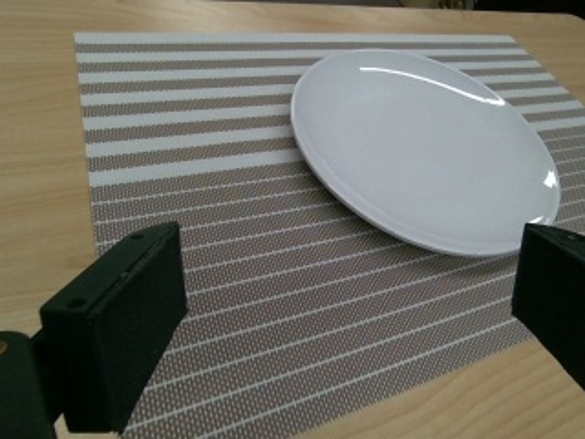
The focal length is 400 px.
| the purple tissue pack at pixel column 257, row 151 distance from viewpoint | Not found |
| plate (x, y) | column 426, row 145 |
